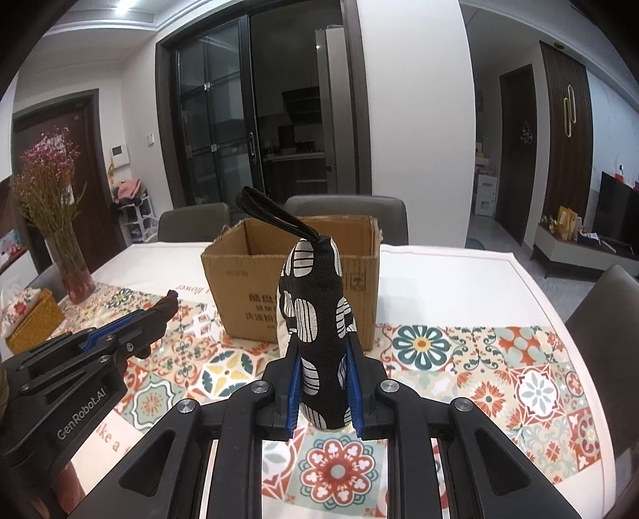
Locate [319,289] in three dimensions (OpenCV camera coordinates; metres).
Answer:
(-0.002, 0.006, 0.093)

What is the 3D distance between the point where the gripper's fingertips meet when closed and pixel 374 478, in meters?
0.189

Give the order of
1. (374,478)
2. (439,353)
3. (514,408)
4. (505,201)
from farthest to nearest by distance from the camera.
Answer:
1. (505,201)
2. (439,353)
3. (514,408)
4. (374,478)

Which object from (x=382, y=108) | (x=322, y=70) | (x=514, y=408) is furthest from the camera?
(x=322, y=70)

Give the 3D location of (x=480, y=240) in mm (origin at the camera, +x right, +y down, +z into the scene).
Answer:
(1714, -374, 2287)

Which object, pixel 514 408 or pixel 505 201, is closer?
pixel 514 408

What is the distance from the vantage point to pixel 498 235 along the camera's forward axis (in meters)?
2.387

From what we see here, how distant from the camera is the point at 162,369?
0.319 m

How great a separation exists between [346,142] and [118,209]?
198.3 cm

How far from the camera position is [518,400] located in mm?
221

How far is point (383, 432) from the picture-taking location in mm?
67

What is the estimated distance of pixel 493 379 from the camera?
0.858 ft

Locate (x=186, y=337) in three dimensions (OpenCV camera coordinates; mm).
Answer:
(-248, 113, 386)

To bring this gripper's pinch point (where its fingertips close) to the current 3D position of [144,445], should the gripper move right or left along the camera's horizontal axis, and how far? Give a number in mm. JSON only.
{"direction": "left", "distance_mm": 53}

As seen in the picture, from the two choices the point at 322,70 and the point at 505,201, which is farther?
the point at 505,201

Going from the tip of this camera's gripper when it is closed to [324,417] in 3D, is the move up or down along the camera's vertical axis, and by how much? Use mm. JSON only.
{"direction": "down", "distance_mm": 28}

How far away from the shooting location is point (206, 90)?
4.121 ft

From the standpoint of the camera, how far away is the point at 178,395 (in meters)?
0.281

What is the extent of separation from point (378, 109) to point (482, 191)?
258.5cm

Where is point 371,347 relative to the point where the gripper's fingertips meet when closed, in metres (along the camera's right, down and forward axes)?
(0.067, 0.066, 0.207)

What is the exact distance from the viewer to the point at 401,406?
68 millimetres

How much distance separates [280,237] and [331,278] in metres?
0.350

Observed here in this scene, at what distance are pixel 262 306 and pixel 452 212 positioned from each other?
1318 millimetres

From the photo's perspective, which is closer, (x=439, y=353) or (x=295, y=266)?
(x=295, y=266)

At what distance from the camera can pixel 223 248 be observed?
1.189ft

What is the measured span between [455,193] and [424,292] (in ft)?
3.453

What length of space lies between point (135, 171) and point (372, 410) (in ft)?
8.298
